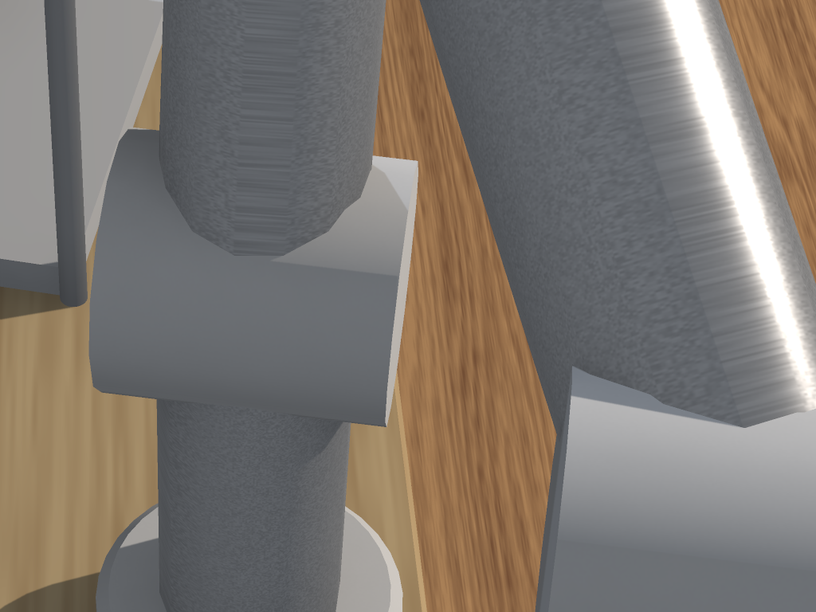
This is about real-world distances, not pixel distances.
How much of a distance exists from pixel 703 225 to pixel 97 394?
0.447 metres

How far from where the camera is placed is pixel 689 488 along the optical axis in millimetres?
432

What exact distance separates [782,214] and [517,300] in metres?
0.054

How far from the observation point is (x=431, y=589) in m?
1.670

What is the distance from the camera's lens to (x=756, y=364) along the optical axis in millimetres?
445

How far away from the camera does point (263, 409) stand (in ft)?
2.171

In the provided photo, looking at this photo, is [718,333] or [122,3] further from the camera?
[122,3]

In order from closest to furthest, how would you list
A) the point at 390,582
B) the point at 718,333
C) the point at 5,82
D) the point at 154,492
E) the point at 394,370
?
the point at 718,333 → the point at 394,370 → the point at 390,582 → the point at 154,492 → the point at 5,82

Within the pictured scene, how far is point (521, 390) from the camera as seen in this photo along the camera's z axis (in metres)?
1.810

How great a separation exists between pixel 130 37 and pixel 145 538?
0.281 meters

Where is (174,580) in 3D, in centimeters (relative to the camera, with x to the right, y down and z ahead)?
(-7.0, 8.3, 73.2)

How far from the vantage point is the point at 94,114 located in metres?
0.948

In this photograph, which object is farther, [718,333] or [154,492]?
[154,492]

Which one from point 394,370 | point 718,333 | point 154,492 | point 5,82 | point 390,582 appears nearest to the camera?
point 718,333

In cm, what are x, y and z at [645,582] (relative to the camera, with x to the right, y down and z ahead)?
(4.2, 4.9, 42.8)

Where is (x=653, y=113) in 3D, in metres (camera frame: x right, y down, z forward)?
(0.046, -0.036, 0.454)

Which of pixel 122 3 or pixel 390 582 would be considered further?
pixel 122 3

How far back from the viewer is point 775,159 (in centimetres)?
201.6

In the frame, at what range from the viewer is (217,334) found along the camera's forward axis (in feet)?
2.081

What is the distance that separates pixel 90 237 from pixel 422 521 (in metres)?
0.831

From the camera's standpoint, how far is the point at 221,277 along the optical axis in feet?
2.068

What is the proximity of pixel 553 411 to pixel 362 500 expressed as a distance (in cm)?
37.0
